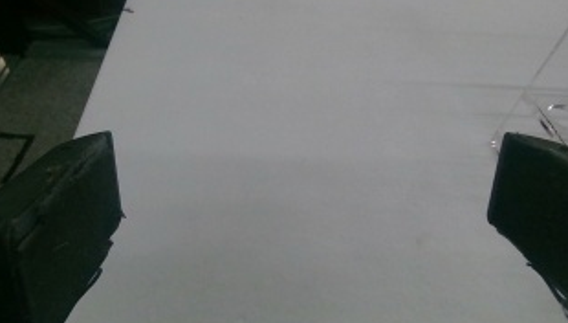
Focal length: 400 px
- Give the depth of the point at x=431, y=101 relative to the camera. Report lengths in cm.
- Approx. 22.8 cm
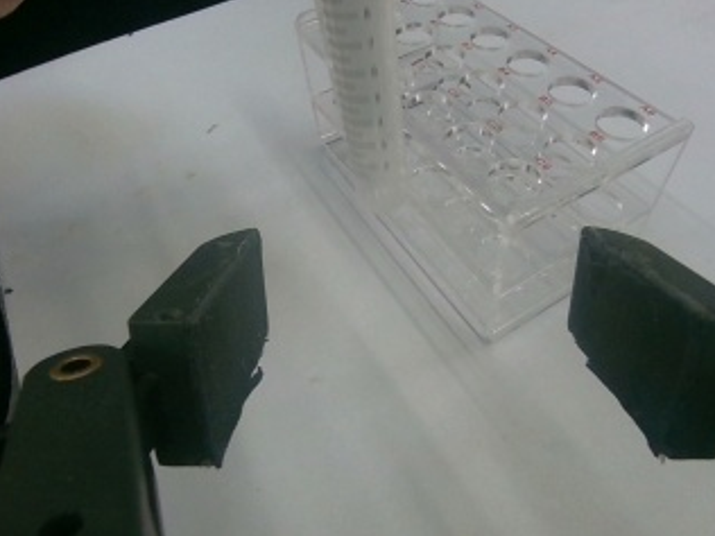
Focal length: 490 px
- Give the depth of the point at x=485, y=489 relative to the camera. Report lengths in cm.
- Approx. 16.6 cm
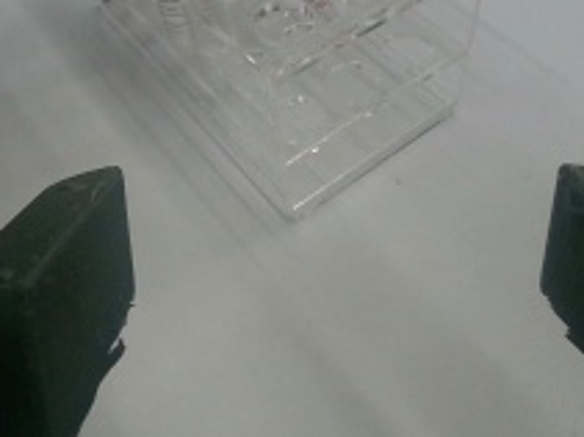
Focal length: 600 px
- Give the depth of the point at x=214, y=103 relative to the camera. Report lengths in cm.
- Approx. 23.8 cm
